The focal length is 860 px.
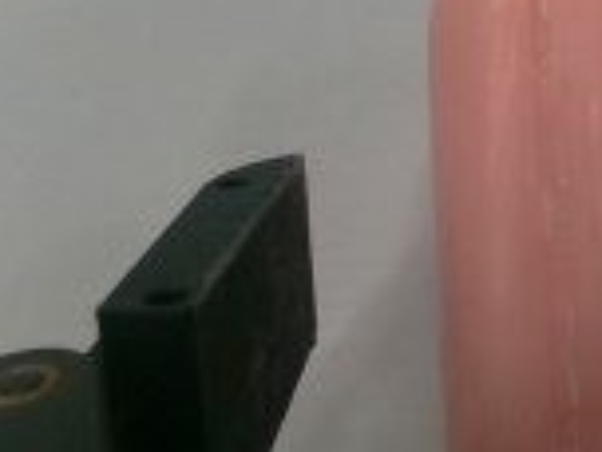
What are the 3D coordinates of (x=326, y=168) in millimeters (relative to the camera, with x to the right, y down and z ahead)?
(5, -10, 151)

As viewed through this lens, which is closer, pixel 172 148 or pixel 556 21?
pixel 556 21

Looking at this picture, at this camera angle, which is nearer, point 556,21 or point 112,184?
point 556,21

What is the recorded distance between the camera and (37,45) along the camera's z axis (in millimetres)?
165

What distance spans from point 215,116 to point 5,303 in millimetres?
47

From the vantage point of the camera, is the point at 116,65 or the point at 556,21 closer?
the point at 556,21

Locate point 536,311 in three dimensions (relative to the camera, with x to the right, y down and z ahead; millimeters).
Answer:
(25, 9, 89)

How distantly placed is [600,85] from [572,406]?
35 millimetres

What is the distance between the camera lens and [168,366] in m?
0.076

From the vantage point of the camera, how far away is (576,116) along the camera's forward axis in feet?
0.299

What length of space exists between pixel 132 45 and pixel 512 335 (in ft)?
0.320

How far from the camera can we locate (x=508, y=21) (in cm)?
9.6

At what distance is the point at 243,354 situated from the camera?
8.6 cm

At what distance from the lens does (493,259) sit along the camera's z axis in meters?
0.093

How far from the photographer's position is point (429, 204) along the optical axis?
0.480 feet

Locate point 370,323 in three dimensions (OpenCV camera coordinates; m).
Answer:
(0.012, 0.016, 0.145)

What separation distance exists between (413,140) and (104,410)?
8.7cm

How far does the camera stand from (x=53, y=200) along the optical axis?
16.0cm

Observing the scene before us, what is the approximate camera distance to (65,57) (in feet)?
0.536

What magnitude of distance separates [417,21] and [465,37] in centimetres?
5.5

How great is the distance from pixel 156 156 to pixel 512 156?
80 mm
